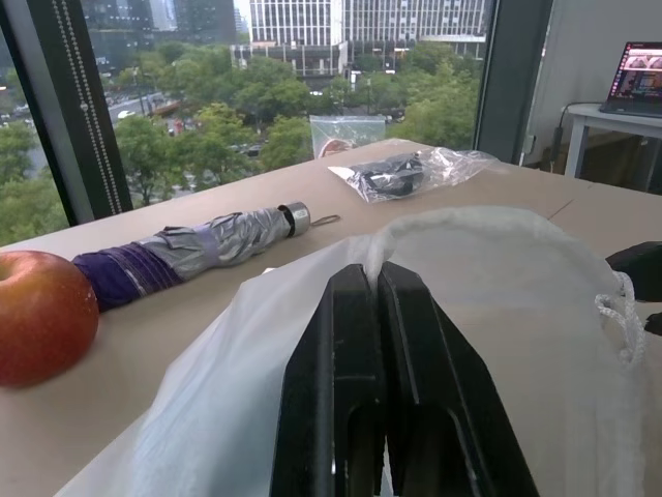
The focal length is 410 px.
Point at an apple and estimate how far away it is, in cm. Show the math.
Position in the image: (49, 310)
Opposite edges: (49, 254), (49, 377)
Size in pixels = 377 - 254 = 123 px
Physical size ≈ 7.8 cm
Depth = focal length * physical size / size in pixels = 410 * 7.8 / 123 = 26.0 cm
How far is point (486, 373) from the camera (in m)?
0.064
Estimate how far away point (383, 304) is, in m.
0.078
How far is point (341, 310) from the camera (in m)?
0.074
